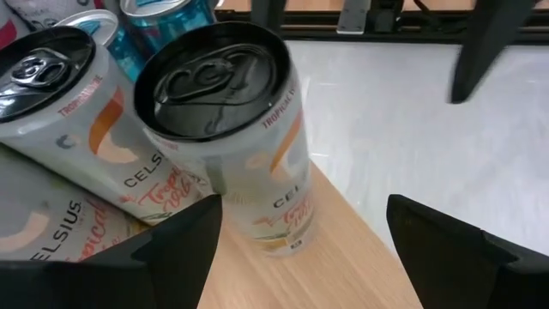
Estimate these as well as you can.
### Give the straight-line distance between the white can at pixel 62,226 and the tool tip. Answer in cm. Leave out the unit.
11.7

